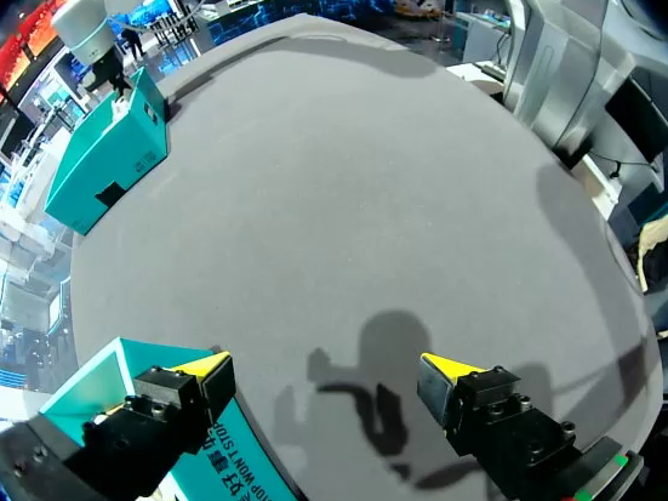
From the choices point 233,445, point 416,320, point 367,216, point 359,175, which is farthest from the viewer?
point 359,175

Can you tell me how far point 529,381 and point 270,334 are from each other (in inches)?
11.90

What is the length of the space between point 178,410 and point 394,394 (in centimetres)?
22.2

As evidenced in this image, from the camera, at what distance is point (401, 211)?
0.979ft

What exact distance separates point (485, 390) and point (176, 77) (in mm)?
1067

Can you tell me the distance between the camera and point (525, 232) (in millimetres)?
266

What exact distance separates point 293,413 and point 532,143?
54.1 centimetres

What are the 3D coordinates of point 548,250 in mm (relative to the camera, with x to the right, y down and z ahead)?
(283, -5, 252)

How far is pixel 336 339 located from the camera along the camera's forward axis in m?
0.252

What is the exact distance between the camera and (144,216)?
36.3cm

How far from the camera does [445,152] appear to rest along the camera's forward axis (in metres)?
0.327

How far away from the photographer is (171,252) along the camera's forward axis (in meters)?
0.323

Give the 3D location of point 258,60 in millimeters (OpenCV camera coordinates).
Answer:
(-204, -519, 532)

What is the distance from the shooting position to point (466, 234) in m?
0.277

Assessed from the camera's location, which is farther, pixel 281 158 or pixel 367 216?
pixel 281 158

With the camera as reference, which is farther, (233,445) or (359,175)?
(359,175)

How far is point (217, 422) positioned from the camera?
17.8cm

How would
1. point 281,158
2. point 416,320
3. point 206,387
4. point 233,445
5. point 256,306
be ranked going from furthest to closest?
point 281,158
point 256,306
point 416,320
point 233,445
point 206,387

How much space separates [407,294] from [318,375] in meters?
0.126

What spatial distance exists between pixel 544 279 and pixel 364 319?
237 mm

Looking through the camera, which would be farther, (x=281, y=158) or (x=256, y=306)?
(x=281, y=158)

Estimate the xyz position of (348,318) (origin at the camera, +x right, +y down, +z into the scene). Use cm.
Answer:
(1.5, 7.0, 25.9)

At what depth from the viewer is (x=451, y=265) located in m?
0.266
